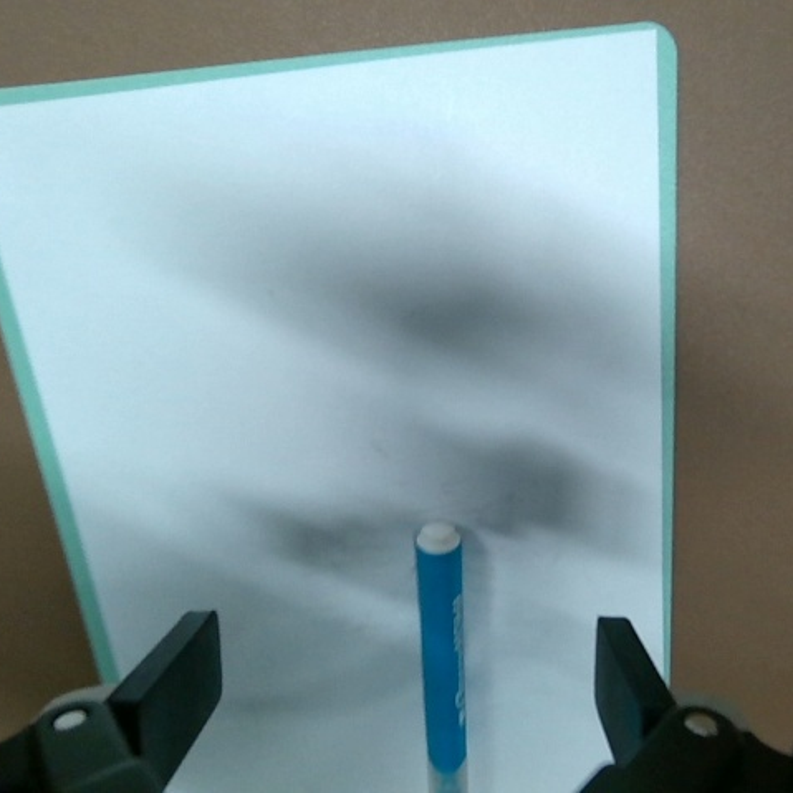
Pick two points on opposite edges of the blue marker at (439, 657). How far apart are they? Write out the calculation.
Physical size ≈ 1.5 cm
Edges: (423, 658), (464, 657)
Apparent size = √((464 − 423)² + (658 − 657)²) = 41 px
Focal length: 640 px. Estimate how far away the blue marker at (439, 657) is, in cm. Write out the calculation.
Depth = focal length × physical size / apparent size = 640 × 1.5 / 41 = 23.4 cm
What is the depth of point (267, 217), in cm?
20.2
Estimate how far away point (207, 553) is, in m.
0.235
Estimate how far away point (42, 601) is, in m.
0.245
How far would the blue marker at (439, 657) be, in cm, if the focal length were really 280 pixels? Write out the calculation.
Depth = focal length × physical size / apparent size = 280 × 1.5 / 41 = 10.2 cm
